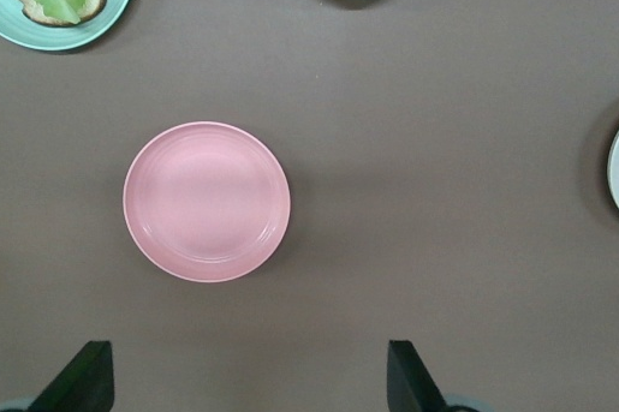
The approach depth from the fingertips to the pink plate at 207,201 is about 41.4 centimetres.
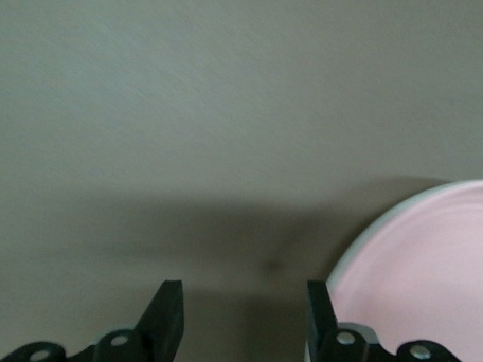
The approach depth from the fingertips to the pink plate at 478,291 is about 7.1 centimetres.
